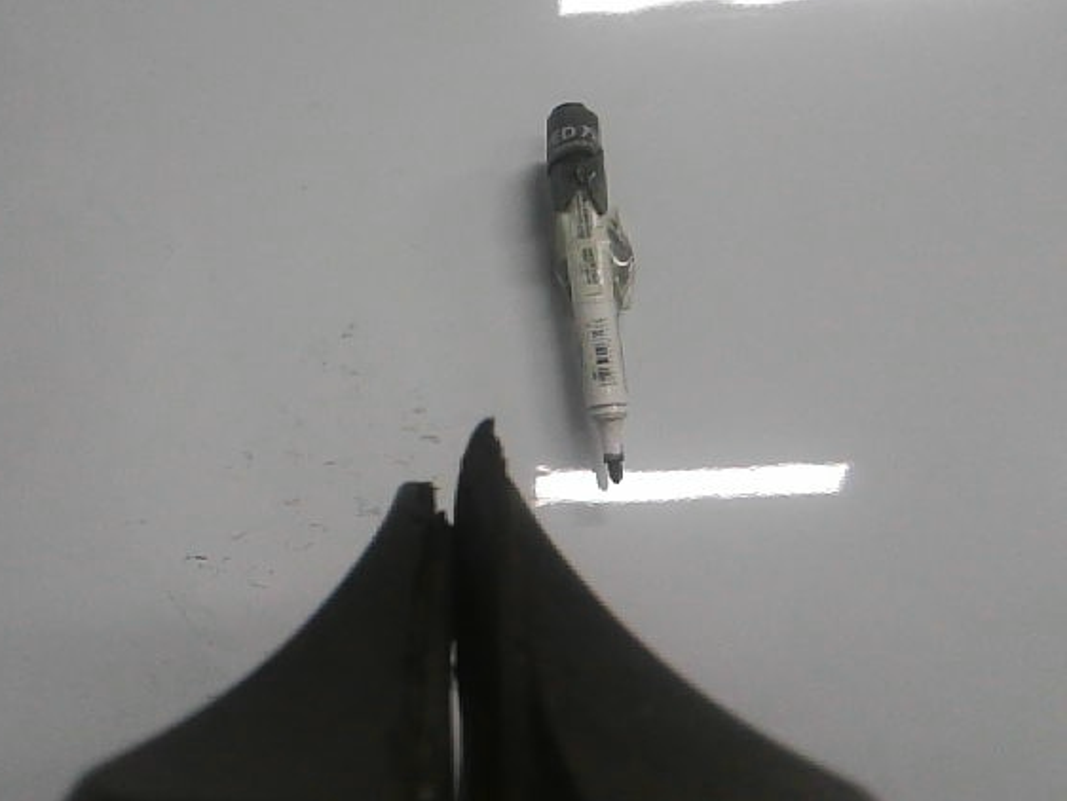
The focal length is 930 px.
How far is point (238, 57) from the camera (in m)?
0.370
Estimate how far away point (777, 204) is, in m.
0.355
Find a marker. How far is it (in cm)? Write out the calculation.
Location: (597, 264)
Opposite edges: (581, 106), (611, 478)
Apparent span = √((611 − 581)² + (478 − 106)²) = 373 px
Actual span ≈ 13.3 cm
Depth = focal length × actual span / apparent span = 930 × 13.3 / 373 = 33.2 cm
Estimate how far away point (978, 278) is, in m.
0.347
